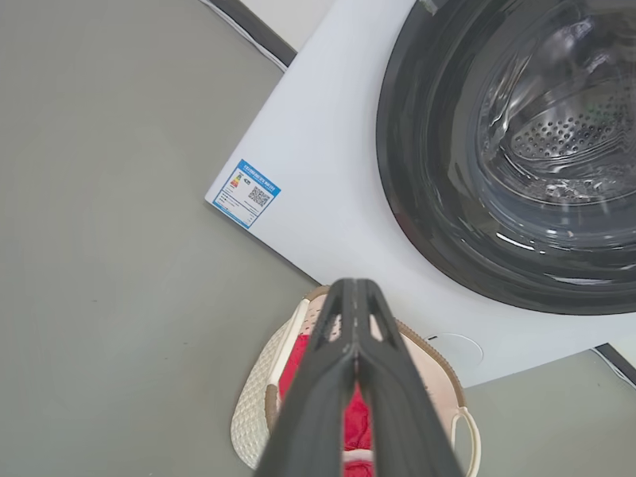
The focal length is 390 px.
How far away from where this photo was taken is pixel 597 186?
0.455m

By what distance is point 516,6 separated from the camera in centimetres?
34.1

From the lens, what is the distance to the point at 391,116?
1.415 feet

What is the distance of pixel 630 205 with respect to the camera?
0.444 m

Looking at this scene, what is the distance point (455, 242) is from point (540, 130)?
6.89 inches

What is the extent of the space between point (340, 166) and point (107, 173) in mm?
363

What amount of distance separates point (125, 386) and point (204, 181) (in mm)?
354

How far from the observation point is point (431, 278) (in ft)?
1.991

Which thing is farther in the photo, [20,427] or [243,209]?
[243,209]

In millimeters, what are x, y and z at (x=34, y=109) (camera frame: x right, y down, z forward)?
(-423, -194, 612)

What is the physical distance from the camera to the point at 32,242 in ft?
1.726

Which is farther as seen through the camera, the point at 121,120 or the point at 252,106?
the point at 252,106

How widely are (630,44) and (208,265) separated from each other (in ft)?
2.013

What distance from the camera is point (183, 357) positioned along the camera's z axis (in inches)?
21.68

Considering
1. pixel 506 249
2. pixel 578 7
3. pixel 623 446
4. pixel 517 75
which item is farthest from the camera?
pixel 623 446

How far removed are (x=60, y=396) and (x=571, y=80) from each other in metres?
0.672

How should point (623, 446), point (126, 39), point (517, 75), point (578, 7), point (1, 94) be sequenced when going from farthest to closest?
point (623, 446) > point (126, 39) > point (1, 94) > point (517, 75) > point (578, 7)

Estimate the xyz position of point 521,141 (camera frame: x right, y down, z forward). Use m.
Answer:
(0.252, -0.121, 0.456)

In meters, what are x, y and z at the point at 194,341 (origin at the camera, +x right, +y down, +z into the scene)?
(-0.172, 0.144, 0.569)

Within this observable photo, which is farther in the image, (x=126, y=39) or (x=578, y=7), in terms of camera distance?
(x=126, y=39)

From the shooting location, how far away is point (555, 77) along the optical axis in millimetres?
400

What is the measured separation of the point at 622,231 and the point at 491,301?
209mm

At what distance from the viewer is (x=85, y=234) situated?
56.5cm
